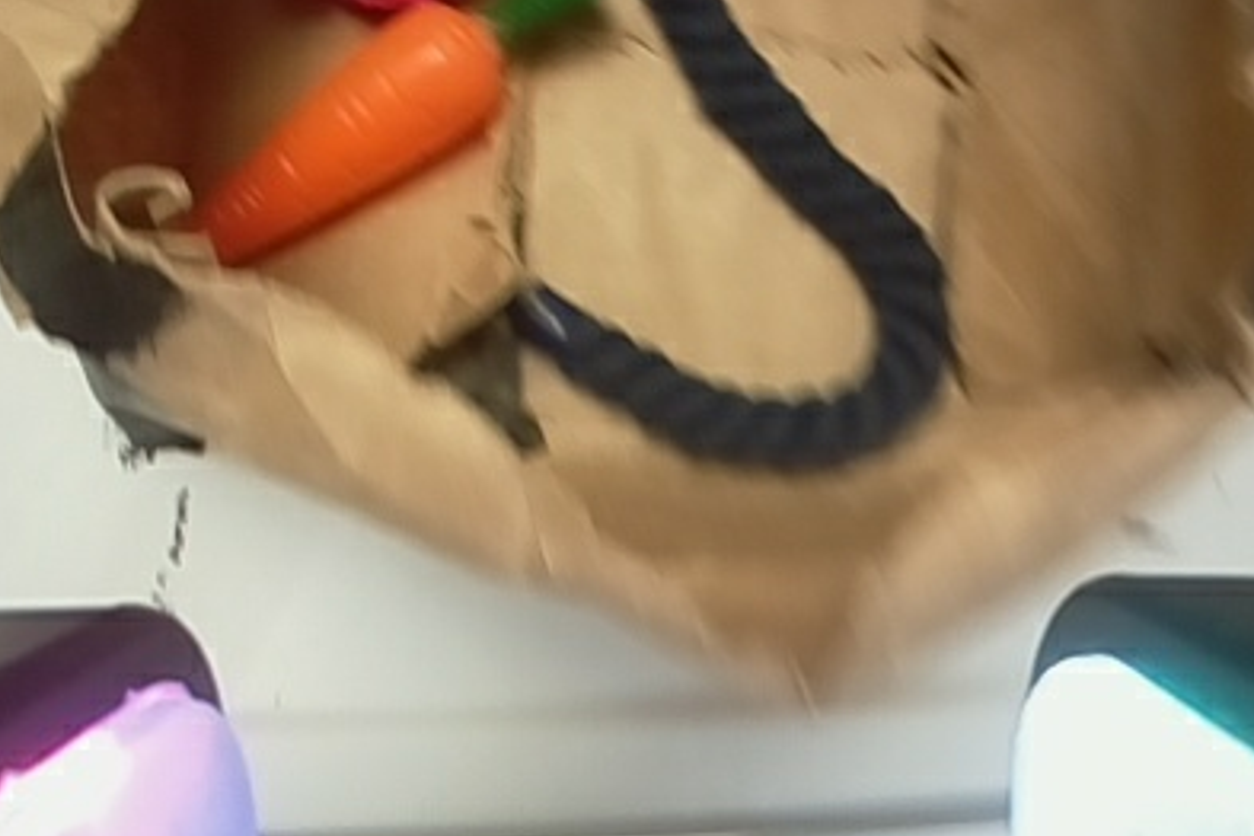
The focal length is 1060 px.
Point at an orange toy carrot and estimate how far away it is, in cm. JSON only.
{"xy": [413, 97], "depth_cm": 23.1}
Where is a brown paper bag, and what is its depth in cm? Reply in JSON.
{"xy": [1038, 33], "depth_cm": 26.1}
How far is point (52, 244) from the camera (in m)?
0.131
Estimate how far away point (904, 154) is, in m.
0.257
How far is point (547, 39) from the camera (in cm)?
25.7
